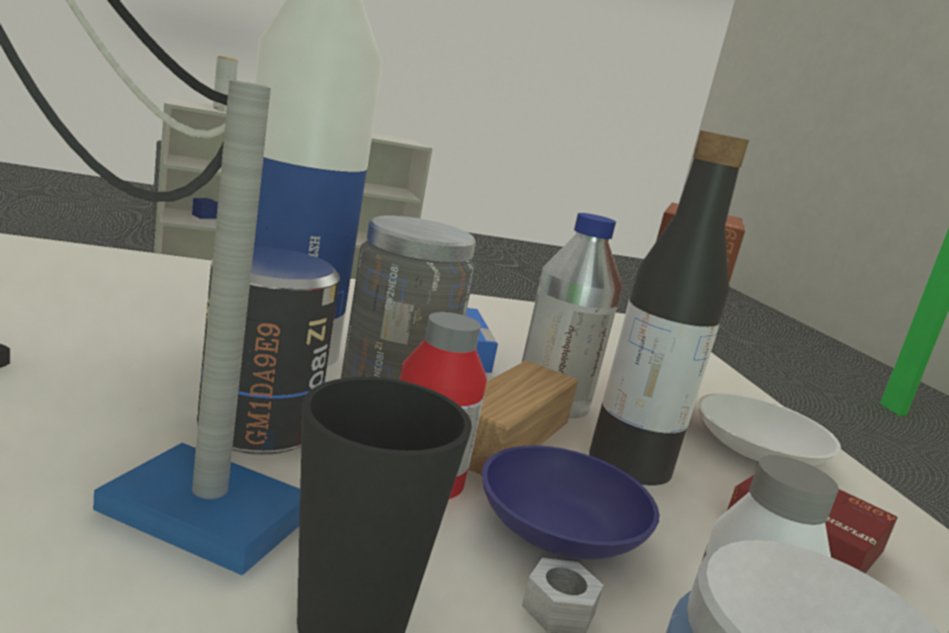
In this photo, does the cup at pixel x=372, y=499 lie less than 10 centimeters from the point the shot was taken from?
no
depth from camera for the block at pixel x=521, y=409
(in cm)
47.9 centimeters
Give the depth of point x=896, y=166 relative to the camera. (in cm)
388.9 centimeters
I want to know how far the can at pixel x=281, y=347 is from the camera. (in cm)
41.6 centimeters
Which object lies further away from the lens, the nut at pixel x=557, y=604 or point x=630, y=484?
point x=630, y=484
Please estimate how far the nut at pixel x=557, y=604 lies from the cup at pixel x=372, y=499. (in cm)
12.0 centimeters
